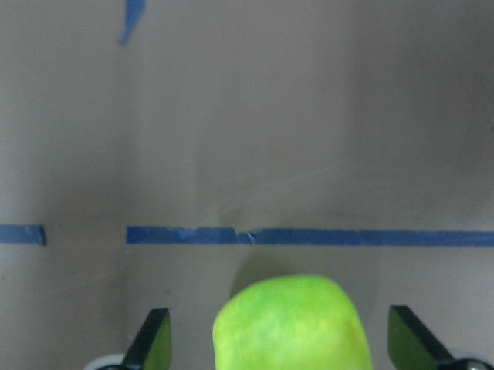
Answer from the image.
Q1. Which way in the onboard image, up or down, gets the tool pointing at the green apple? Tell me briefly.
A1. It has to go down to point at the green apple.

Q2. How far do the fingertips need to slide left or right to match up with the green apple? Answer in centimeters. Tell me briefly.
A2. Roughly 1.0 cm to the right.

